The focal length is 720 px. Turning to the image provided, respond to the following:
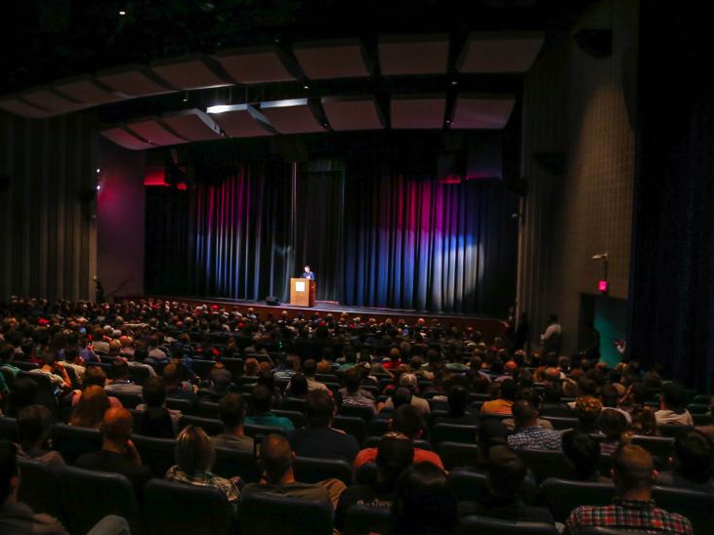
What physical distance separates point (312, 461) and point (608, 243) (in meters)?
10.6

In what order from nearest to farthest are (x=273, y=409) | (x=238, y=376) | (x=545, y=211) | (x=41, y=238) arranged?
1. (x=273, y=409)
2. (x=238, y=376)
3. (x=545, y=211)
4. (x=41, y=238)

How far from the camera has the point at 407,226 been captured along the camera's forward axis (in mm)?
28057

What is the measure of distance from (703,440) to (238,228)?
26.6 metres

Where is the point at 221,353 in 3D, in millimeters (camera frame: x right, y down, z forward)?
(-2217, 1407, 11460)

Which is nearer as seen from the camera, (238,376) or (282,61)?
(238,376)

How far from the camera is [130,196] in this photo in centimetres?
2765

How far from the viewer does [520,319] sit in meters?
18.8

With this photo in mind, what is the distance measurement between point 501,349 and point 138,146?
14.9 m

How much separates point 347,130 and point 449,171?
11.0 feet

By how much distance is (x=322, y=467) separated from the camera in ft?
13.8

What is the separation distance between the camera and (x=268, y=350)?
12306mm

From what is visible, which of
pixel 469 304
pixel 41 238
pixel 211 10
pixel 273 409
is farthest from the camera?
pixel 469 304

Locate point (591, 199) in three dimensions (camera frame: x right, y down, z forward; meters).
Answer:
(4.37, -1.29, 14.58)

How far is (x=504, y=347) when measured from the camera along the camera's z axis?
725 inches

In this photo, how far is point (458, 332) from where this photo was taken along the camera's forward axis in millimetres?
19844

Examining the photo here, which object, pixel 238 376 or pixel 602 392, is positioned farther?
pixel 238 376

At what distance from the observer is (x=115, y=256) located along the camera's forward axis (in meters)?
27.1

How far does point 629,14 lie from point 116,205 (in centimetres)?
1988

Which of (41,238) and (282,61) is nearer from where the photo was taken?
(282,61)

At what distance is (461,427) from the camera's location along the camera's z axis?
20.5ft

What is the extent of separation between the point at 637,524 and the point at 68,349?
782 centimetres

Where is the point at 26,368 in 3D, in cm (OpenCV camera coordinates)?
(-368, 113, 753)
